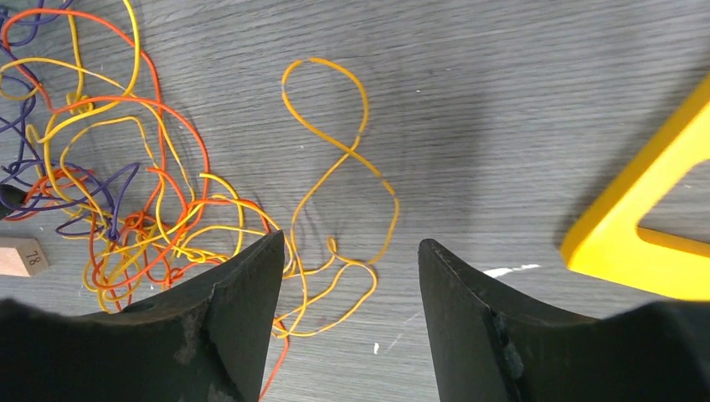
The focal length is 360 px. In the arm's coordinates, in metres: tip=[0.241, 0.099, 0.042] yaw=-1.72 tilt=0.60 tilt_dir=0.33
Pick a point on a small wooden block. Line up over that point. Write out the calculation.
Small wooden block: at (23, 260)
Going straight down, the gripper lands at: (371, 214)
Error right in the picture: about -0.252 m
Error up in the picture: about -0.060 m
Picture right, in the arm's axes = (cos(yaw), sin(yaw)) = (cos(-1.72), sin(-1.72)) = (-0.149, -0.989)
Picture up, in the arm's axes = (-sin(yaw), cos(yaw)) = (0.989, -0.149)
Move = error right * picture right + error up * picture up = -0.252 * (-0.149, -0.989) + (-0.060) * (0.989, -0.149) = (-0.022, 0.258) m
New position = tip + move = (0.241, 0.099) + (-0.022, 0.258) = (0.219, 0.357) m
Distance to move = sqrt((-0.022)^2 + 0.258^2) = 0.259 m
Already lined up (within 0.02 m)? 0.259 >= 0.02, so no
